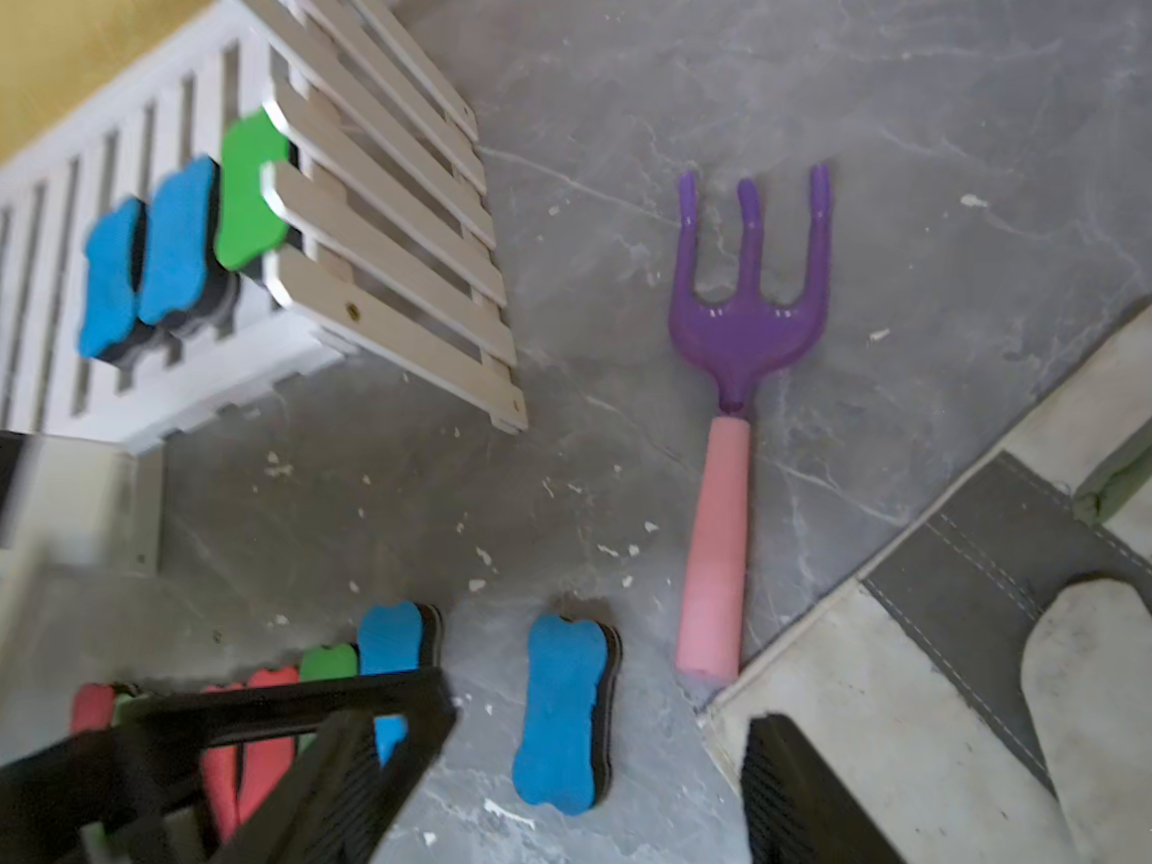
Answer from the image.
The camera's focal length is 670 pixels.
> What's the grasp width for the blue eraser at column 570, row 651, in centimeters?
3.5
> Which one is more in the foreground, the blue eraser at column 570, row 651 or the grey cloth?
grey cloth
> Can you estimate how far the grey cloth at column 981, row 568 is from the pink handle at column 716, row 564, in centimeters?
9.6
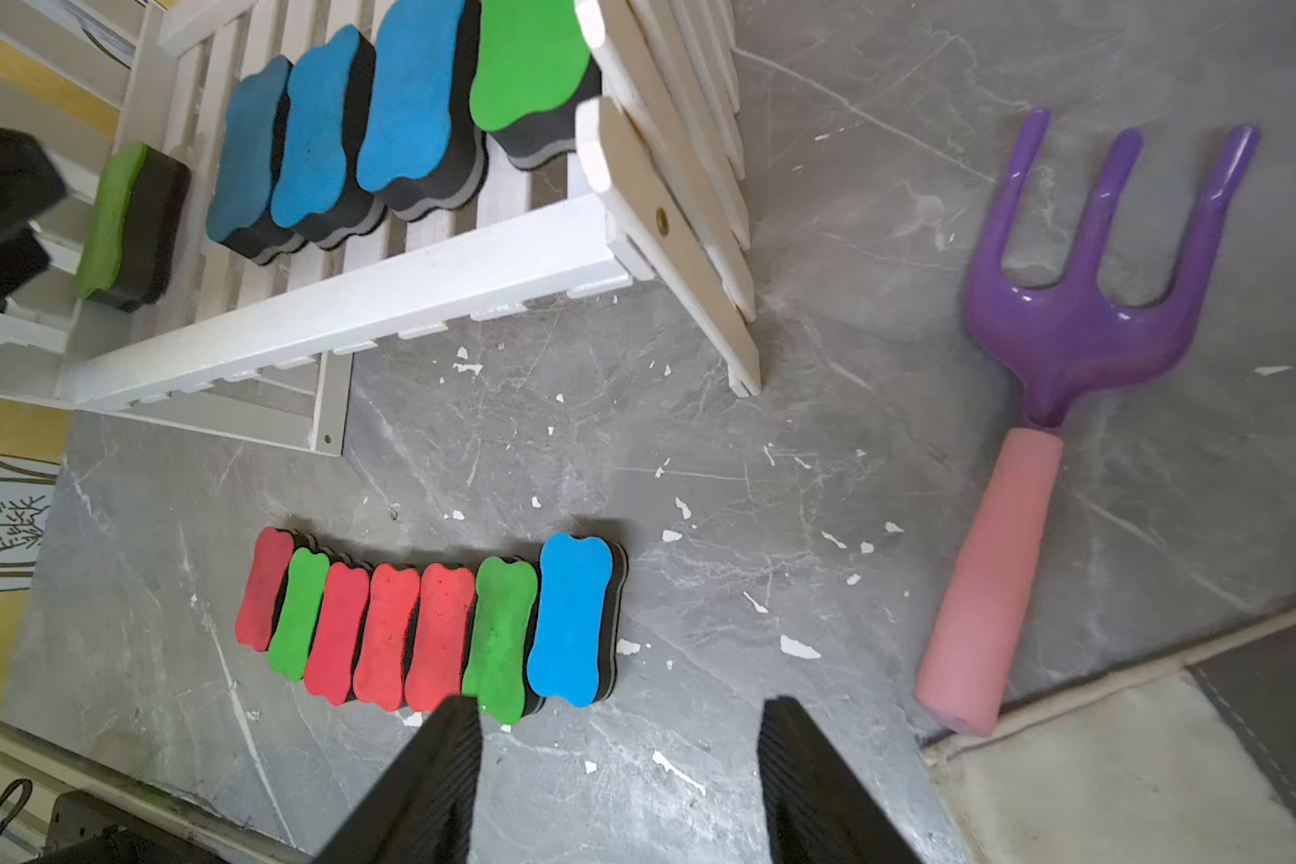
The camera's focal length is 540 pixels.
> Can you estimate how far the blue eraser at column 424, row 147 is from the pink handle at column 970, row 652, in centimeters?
23.9
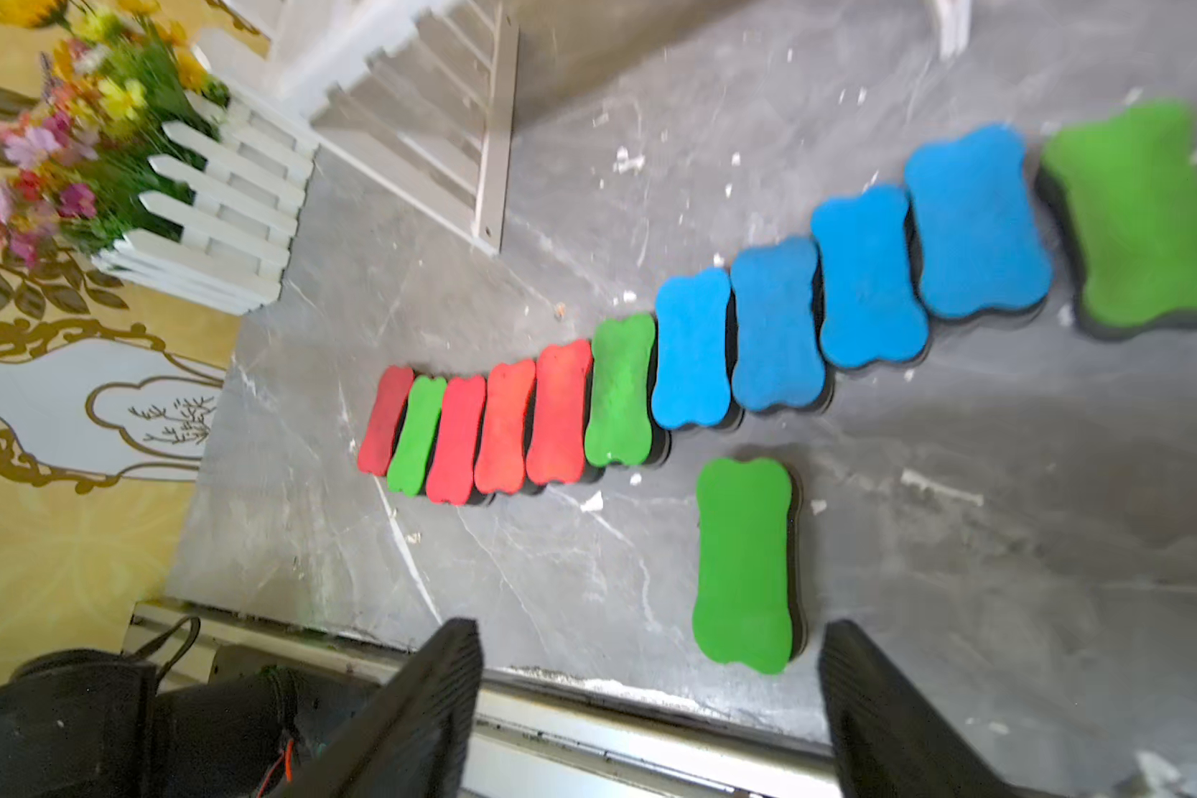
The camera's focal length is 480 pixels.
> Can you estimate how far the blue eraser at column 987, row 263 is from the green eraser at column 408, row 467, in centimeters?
30.6
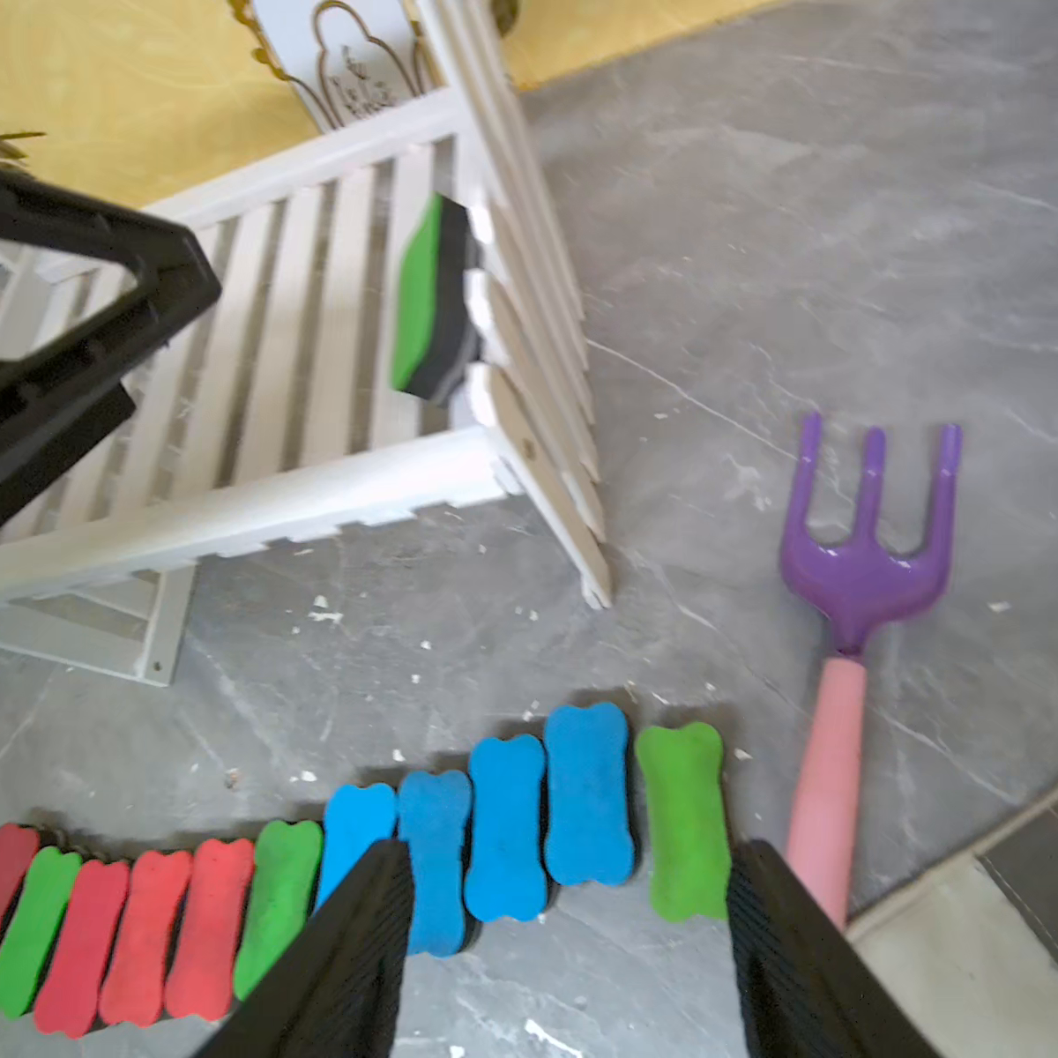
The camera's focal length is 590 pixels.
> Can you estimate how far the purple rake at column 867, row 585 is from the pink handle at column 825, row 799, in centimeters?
9.2
